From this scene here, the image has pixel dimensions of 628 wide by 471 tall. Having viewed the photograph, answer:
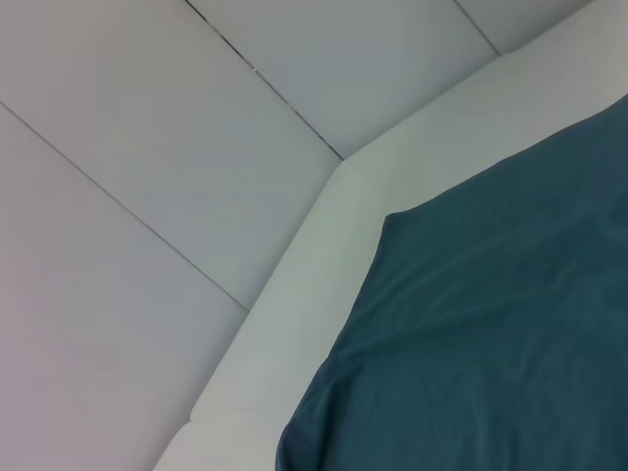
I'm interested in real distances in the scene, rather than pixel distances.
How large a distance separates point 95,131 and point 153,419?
1.417 ft

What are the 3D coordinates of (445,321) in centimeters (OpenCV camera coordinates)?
(11.6, 7.5, 55.3)

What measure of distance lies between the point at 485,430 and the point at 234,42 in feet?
2.903

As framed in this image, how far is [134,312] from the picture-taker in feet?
3.081

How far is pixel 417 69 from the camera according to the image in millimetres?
1016

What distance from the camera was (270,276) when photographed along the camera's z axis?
1.099m

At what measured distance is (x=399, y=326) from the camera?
60.7 centimetres

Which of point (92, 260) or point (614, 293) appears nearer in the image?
point (614, 293)

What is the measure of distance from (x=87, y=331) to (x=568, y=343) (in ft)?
2.225

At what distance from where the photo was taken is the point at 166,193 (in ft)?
3.332

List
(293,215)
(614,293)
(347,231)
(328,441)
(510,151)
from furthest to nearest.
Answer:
(293,215)
(347,231)
(510,151)
(328,441)
(614,293)

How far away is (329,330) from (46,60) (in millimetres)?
572

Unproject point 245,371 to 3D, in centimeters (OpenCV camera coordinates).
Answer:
(-9.3, 18.4, 86.0)

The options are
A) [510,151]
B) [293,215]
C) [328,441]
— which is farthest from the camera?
[293,215]

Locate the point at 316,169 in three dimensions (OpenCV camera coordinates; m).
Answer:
(0.004, -0.126, 1.212)

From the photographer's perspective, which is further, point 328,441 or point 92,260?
point 92,260

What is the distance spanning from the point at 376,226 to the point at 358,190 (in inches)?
7.15

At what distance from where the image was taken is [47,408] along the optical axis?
32.95 inches

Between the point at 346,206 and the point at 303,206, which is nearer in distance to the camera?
the point at 346,206

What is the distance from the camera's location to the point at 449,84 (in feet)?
3.326

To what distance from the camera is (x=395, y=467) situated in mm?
468

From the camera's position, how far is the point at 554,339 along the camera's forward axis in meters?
0.433

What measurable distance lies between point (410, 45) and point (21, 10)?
567 millimetres
